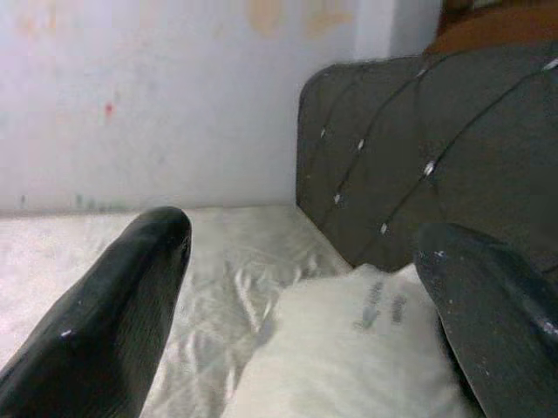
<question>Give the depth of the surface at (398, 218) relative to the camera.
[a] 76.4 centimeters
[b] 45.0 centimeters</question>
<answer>[a] 76.4 centimeters</answer>
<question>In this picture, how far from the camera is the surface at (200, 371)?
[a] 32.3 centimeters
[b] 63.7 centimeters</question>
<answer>[b] 63.7 centimeters</answer>
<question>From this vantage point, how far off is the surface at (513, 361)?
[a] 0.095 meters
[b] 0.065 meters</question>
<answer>[b] 0.065 meters</answer>
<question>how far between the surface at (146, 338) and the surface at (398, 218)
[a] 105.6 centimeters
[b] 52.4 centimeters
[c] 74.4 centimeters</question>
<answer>[c] 74.4 centimeters</answer>
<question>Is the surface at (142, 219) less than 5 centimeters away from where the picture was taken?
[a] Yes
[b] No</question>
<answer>[b] No</answer>
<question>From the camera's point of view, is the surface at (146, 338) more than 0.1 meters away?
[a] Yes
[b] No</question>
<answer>[b] No</answer>
